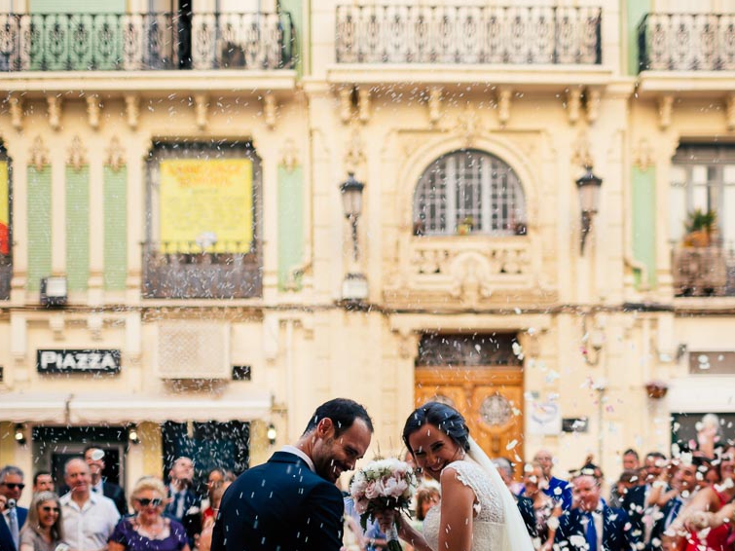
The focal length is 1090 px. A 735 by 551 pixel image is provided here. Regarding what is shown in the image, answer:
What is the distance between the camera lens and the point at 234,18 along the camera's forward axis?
51.3 ft

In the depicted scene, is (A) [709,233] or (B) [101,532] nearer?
(B) [101,532]

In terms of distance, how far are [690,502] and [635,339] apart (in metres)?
8.07

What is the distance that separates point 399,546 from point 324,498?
118 centimetres

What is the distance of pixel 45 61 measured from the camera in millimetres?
15437

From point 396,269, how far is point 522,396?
248 cm

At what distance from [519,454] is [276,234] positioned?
14.8 ft

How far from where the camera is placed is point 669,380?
48.1ft

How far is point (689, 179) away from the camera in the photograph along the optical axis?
15.5m

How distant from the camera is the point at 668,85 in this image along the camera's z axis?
14776 mm

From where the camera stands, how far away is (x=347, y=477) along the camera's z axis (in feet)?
45.4

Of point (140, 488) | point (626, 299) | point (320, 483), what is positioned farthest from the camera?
point (626, 299)

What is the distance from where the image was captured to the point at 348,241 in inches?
584

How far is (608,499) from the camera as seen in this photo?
10.3 metres

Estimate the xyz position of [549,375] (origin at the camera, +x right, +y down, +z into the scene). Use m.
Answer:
(2.47, 1.35, 14.69)

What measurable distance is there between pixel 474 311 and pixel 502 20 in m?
4.03

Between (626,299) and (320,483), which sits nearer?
(320,483)

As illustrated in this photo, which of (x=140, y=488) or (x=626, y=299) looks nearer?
(x=140, y=488)

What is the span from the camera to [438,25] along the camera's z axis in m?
15.2

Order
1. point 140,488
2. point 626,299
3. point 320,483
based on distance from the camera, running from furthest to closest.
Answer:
point 626,299 > point 140,488 > point 320,483

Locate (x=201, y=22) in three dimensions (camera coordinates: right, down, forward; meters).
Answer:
(-2.33, -3.54, 15.53)

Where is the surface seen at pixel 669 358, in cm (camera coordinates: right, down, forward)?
(410, 113, 1469)

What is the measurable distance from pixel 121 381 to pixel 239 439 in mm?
1804
